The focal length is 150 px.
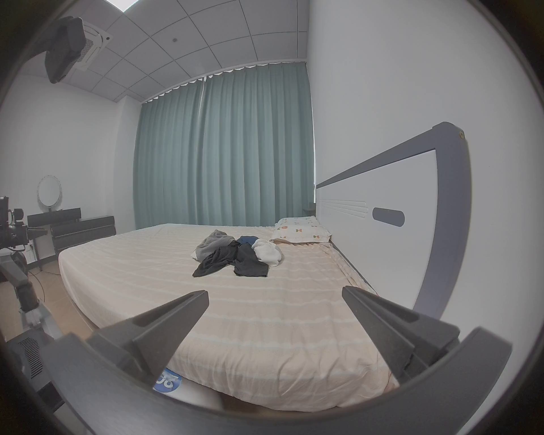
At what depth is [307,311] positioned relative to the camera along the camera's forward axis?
0.369m

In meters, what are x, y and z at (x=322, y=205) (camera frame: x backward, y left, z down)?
(-1.218, -0.438, -0.108)

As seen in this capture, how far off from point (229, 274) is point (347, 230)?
1.897 ft

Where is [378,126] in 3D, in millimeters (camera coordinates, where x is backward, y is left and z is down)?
(-351, -336, -286)

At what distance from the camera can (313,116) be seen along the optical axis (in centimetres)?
168.1

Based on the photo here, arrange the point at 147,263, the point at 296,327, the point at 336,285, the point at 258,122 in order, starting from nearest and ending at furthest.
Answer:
the point at 296,327
the point at 336,285
the point at 147,263
the point at 258,122

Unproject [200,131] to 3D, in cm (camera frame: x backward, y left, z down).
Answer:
(-192.3, 108.4, -131.7)

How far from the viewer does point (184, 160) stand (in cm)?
201.4

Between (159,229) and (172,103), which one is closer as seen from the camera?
(159,229)

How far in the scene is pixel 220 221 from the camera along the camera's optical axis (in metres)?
2.058

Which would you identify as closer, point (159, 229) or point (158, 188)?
point (159, 229)

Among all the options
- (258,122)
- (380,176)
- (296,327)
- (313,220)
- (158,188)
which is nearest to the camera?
(296,327)

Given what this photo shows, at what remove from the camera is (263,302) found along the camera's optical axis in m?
0.420

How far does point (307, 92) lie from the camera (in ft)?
5.415

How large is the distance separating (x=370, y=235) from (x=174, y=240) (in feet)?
4.198

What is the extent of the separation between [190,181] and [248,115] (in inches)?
51.02

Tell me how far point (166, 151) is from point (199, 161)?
765 millimetres

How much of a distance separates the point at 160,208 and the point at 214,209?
3.695ft

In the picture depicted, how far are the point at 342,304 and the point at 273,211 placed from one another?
161.6 centimetres

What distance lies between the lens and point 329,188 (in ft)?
3.351

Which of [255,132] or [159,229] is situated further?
[255,132]

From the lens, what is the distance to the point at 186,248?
34.99 inches

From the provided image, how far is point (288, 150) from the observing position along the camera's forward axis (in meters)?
1.843
